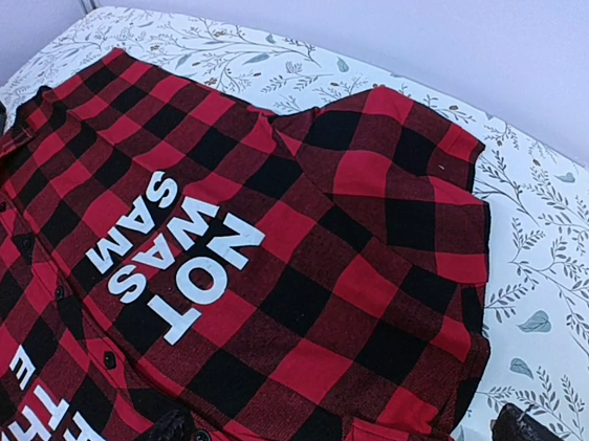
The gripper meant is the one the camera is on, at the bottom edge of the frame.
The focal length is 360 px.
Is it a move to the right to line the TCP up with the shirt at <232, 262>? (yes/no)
No.
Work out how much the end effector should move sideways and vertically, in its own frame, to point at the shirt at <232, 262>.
Move 0.075m to the left and 0.026m down.
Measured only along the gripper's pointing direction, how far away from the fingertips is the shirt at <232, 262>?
Looks like 0.157m.
